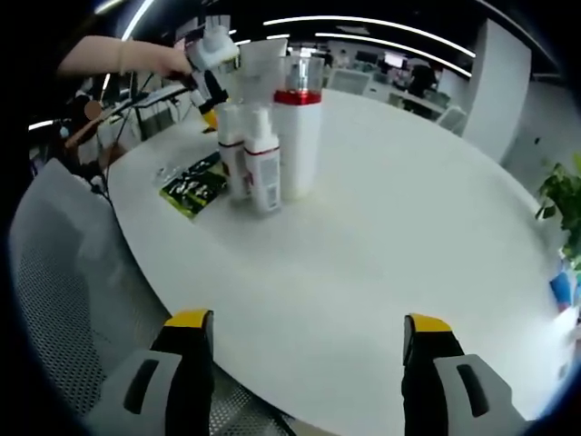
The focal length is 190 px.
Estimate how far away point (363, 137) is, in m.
0.40
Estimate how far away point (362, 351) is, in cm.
12.5
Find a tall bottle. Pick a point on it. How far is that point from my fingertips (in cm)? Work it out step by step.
Where the fingertips would meet: pixel (317, 303), depth ≈ 12.8 cm
Tall bottle: pixel (260, 144), depth ≈ 14.8 cm
Ahead = object depth − fingertip depth = 14.8 − 12.8 = 2.0 cm
Right of the fingertips ≈ -4.5 cm
Down from the fingertips ≈ -12.3 cm
Total distance = √(ahead² + right² + down²) = √(2.0² + (-4.5)² + (-12.3)²) = 13.2 cm
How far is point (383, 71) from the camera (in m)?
2.52
